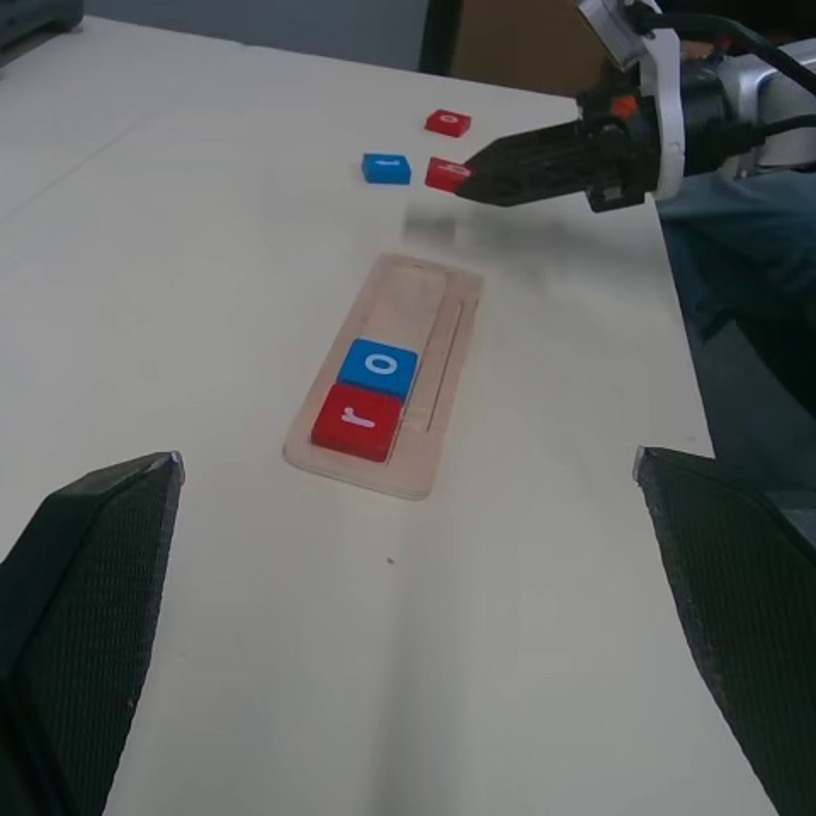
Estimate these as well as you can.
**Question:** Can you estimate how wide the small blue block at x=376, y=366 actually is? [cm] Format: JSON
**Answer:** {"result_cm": 3.1}

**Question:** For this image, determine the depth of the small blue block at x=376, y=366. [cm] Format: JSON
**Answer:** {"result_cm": 29.1}

